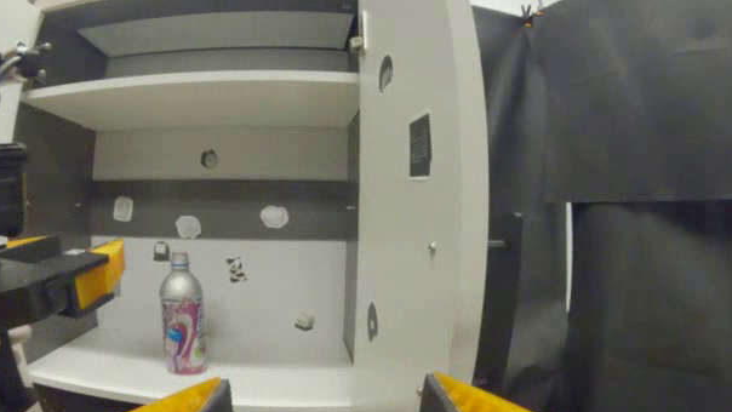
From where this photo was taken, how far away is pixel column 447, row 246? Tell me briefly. Its depth is about 20.0 cm.
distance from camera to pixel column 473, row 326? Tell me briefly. Depth: 18.4 cm.
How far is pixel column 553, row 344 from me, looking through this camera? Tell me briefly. Looks like 103.3 cm.
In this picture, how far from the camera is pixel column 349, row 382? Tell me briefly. About 49.1 cm from the camera.
